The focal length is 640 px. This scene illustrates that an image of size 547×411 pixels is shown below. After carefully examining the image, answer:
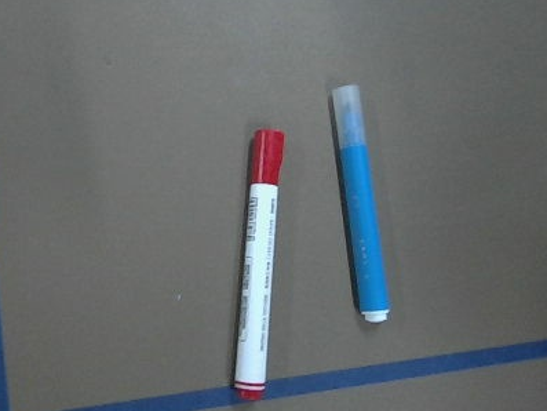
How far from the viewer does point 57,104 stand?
336 mm

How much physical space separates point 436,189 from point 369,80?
0.075 meters

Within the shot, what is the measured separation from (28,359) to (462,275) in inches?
9.62

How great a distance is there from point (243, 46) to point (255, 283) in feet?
0.446

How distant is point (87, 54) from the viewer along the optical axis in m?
0.343

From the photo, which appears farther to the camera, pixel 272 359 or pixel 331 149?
pixel 331 149

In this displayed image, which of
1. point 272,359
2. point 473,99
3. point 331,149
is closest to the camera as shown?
point 272,359

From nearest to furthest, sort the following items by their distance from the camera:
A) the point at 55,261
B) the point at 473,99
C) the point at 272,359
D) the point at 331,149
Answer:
the point at 55,261, the point at 272,359, the point at 331,149, the point at 473,99

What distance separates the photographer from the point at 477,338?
1.244ft

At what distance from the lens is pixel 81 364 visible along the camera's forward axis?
1.065 feet

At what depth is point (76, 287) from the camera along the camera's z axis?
1.076 ft

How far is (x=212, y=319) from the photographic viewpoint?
34.4 centimetres

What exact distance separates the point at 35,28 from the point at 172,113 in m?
0.088

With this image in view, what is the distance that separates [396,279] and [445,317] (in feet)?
0.119

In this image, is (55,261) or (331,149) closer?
(55,261)

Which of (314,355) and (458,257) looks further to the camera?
(458,257)

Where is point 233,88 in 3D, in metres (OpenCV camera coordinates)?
(-0.023, -0.066, 0.361)

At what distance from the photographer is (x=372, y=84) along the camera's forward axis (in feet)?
1.256

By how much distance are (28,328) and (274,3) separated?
228 millimetres

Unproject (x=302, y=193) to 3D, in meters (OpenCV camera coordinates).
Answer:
(0.016, -0.007, 0.364)

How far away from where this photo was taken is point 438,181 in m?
0.385

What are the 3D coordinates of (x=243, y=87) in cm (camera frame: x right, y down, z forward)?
(-1.7, -6.7, 36.3)

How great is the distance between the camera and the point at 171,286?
0.340 m
